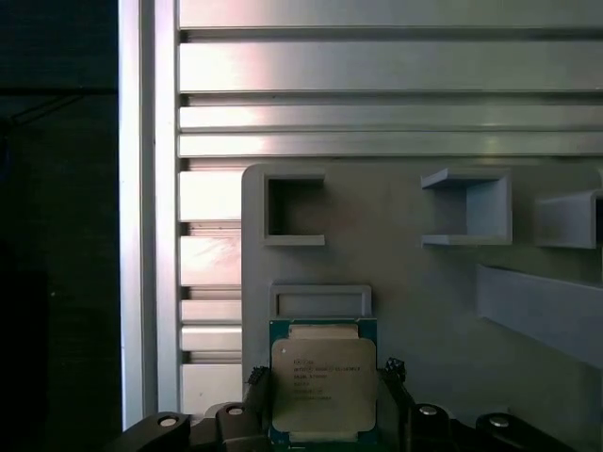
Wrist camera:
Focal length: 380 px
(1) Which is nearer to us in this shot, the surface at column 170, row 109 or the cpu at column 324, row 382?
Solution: Of the surface at column 170, row 109 and the cpu at column 324, row 382, nearest the camera position is the cpu at column 324, row 382.
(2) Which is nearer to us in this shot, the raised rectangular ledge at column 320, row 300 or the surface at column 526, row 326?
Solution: Of the raised rectangular ledge at column 320, row 300 and the surface at column 526, row 326, nearest the camera position is the surface at column 526, row 326.
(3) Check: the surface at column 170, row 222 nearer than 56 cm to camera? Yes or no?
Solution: yes
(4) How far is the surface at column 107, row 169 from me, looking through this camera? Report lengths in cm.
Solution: The surface at column 107, row 169 lies at roughly 107.1 cm from the camera.
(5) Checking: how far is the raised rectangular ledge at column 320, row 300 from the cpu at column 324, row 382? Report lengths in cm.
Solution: A string stretched from the raised rectangular ledge at column 320, row 300 to the cpu at column 324, row 382 would measure 6.2 cm.
